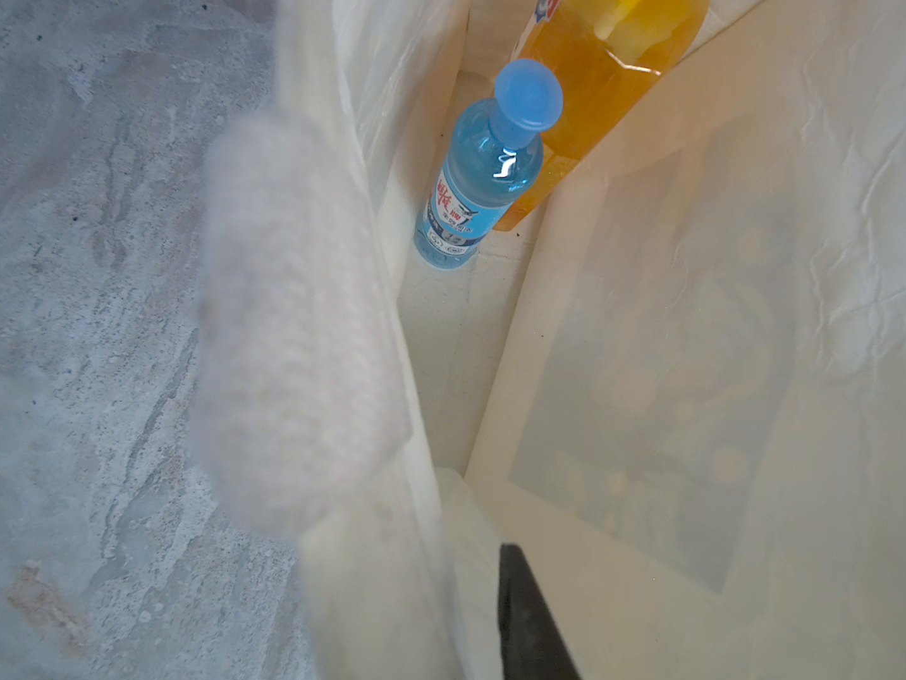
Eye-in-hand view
**Question:** In the gripper's own coordinates, how far up or down is the small blue bottle at x=493, y=159 from its approach axis? Roughly is fine. Write numbers in words.
**Answer:** Up by sixty millimetres.

**Question:** Project the fingertip-to-small blue bottle at x=493, y=159 vector onto the approach axis: how long is it? Roughly is fine. Write numbers in words.
**Answer:** One hundred fifty-six millimetres.

**Question:** How far apart sideways are the gripper tips and the small blue bottle at x=493, y=159, and in what direction? Roughly is fine. Write numbers in words.
**Answer:** Right by nine millimetres.

